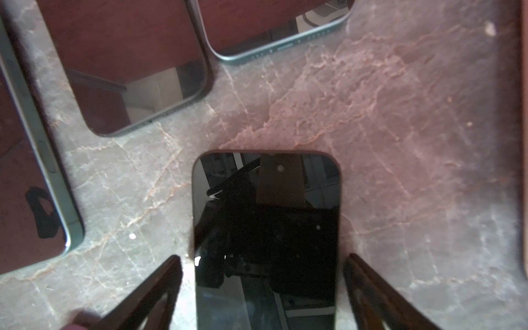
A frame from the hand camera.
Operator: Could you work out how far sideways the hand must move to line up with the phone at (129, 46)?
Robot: That's 6.3 centimetres to the left.
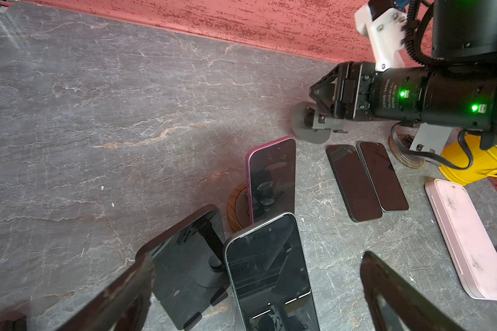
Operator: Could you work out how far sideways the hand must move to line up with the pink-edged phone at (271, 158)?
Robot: That's 1.8 centimetres to the right.
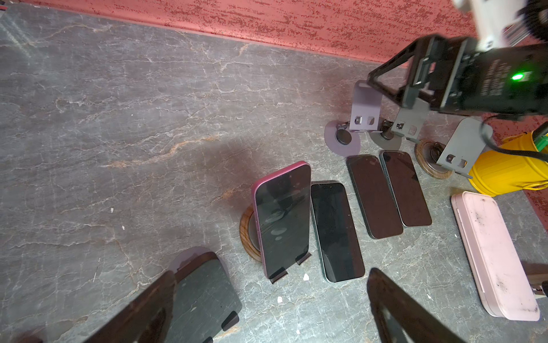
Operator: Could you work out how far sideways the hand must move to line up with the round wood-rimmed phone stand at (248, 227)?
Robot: That's 3.2 centimetres to the left.
